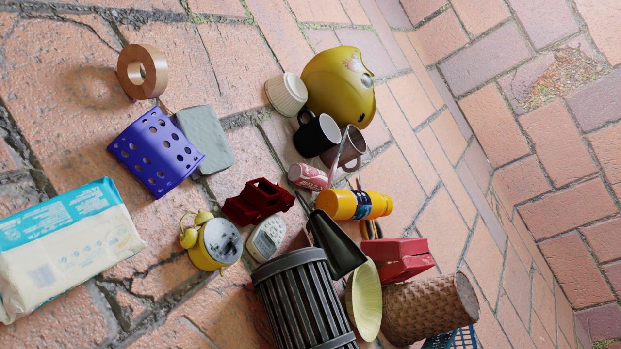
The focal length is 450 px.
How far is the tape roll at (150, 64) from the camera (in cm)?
76.2
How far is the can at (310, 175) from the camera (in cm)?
105.5
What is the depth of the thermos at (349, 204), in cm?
113.1
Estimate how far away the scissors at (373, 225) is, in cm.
125.9
